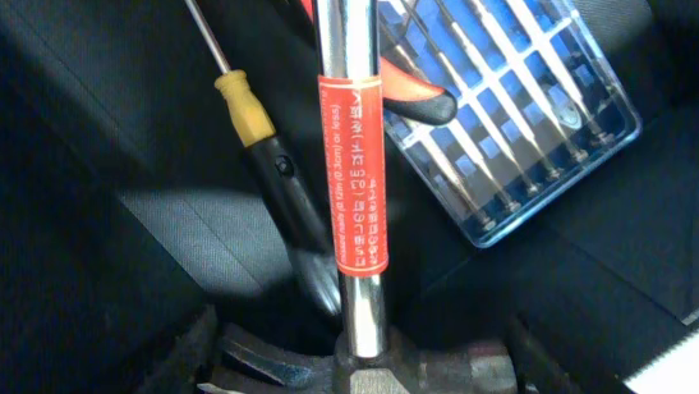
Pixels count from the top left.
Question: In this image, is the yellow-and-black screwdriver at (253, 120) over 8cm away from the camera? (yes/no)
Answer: Yes

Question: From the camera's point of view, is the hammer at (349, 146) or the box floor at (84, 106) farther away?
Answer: The box floor

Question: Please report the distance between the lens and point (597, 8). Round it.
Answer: Roughly 13cm

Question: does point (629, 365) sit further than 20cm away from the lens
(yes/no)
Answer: No

